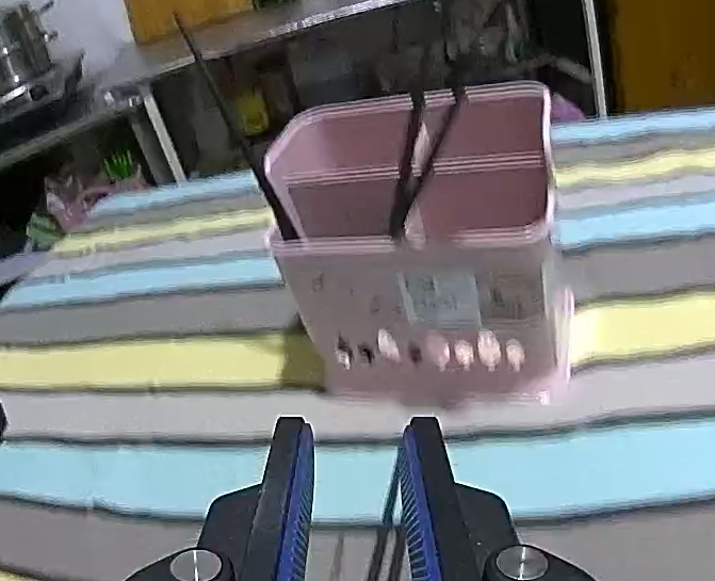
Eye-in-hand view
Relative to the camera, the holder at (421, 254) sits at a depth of 12.0 in.
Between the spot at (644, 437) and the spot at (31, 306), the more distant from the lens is the spot at (31, 306).
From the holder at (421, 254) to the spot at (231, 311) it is 8.5 in.
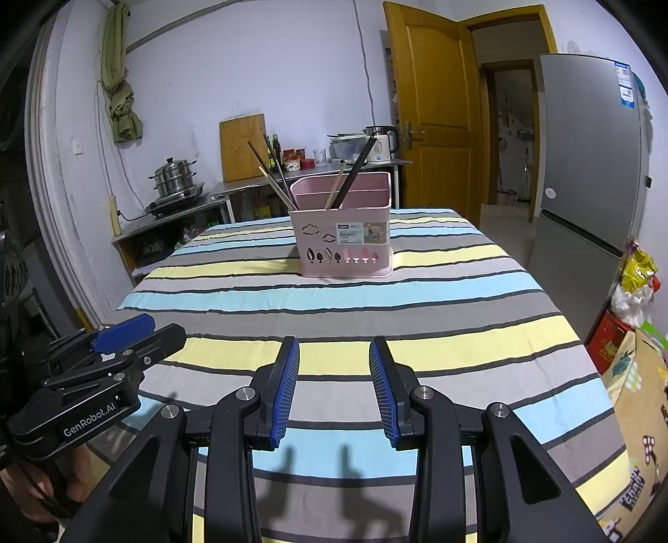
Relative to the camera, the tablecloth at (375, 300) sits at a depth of 12.9 in.
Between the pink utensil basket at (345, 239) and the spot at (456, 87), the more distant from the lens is the spot at (456, 87).
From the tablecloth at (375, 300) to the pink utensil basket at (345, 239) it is 3.9 in.
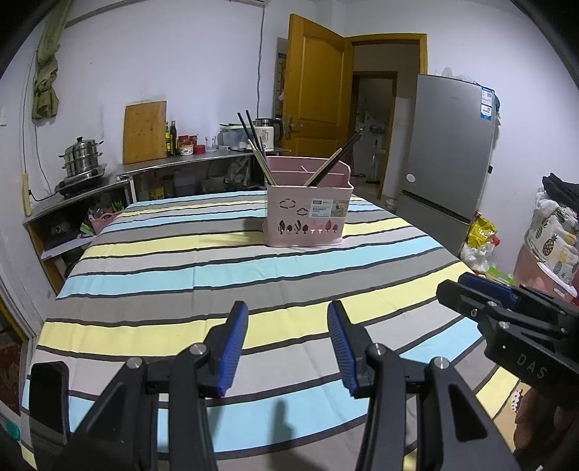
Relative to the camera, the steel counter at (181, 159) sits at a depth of 46.1 in.
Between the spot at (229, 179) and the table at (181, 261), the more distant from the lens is the spot at (229, 179).
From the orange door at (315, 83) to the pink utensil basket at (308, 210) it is 69.1 in.
